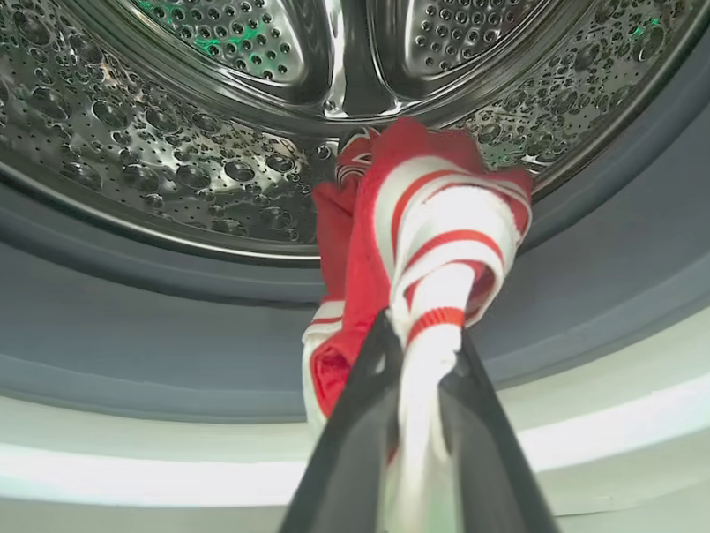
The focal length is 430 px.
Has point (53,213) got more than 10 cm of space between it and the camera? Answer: yep
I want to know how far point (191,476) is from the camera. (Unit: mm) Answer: 229 mm
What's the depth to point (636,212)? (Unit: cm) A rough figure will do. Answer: 14 cm
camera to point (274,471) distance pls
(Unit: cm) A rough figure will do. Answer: 23 cm
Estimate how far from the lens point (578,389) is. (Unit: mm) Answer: 178 mm
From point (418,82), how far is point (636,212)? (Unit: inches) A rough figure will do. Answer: 13 in
